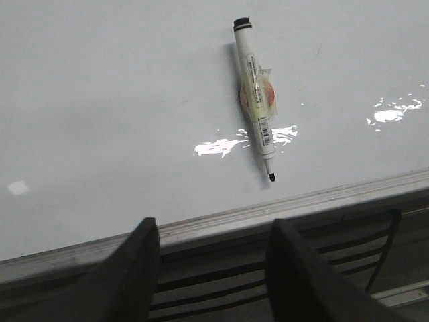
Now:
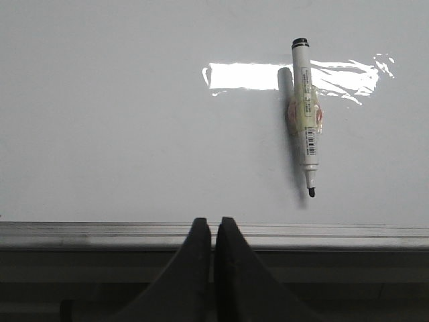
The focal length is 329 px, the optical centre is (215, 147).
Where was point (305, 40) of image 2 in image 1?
[246, 20]
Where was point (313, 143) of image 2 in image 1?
[268, 133]
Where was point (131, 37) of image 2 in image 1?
[55, 44]
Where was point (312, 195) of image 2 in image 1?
[273, 179]
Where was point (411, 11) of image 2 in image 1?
out of view
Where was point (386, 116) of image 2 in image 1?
[340, 78]
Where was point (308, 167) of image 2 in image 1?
[266, 156]
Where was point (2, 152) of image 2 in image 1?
out of view
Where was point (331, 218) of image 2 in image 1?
[293, 191]
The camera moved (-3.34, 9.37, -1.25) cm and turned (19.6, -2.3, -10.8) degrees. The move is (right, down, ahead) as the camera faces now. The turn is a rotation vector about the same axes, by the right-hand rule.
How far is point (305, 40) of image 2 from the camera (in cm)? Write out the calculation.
Match in image 1: (246, 20)
Lens distortion: small
Corrected for the turn = (246, 20) rotated by (-19.6, 2.3, 10.8) degrees = (269, 146)
Disparity in y = 146 − 40 = 106 px
Pixels from centre = 146 − 147 = -1 px
Depth = (focal length × move down − pixels from centre × move ahead) / disparity = (329 × 9.37 − (-1) × (-1.25)) / 106 = (3082.73 − 1.25) / 106 = 3081.48 / 106 = 29.1 cm
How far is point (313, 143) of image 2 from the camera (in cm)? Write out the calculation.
Match in image 1: (268, 133)
Lens distortion: small
Corrected for the turn = (268, 133) rotated by (-19.6, 2.3, 10.8) degrees = (275, 261)
Disparity in y = 261 − 143 = 118 px
Pixels from centre = 261 − 147 = 114 px
Depth = (focal length × move down − pixels from centre × move ahead) / disparity = (329 × 9.37 − 114 × (-1.25)) / 118 = (3082.73 − (-142.5)) / 118 = 3225.23 / 118 = 27.3 cm
